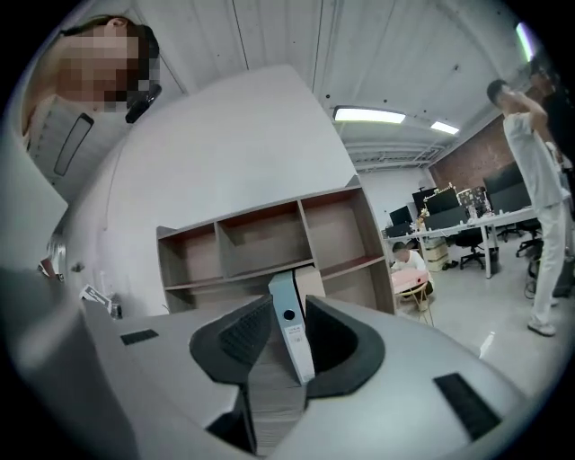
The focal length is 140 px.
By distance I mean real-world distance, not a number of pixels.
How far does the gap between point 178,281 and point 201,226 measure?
1.030ft

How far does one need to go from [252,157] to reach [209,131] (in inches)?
16.44

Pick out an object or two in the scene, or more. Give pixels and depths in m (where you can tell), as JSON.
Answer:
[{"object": "small table", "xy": [412, 290]}, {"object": "binder", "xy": [289, 328], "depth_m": 0.280}]

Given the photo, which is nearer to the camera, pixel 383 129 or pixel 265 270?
pixel 265 270

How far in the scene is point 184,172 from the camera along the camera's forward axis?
2.110ft

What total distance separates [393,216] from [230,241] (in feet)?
10.86

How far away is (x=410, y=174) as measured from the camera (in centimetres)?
332.5

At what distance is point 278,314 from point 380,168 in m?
4.41

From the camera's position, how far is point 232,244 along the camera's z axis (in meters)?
0.54

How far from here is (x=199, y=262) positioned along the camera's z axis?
0.56m

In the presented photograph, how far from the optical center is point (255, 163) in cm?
63.8

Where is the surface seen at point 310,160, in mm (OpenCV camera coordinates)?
(100, -342, 637)

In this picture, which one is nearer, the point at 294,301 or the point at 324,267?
the point at 294,301

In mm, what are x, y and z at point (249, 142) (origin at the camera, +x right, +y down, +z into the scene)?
(-227, -477, 662)

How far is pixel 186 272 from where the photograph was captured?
0.55 m

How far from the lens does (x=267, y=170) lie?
2.064ft

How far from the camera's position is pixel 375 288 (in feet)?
1.65

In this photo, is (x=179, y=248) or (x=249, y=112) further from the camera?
(x=249, y=112)
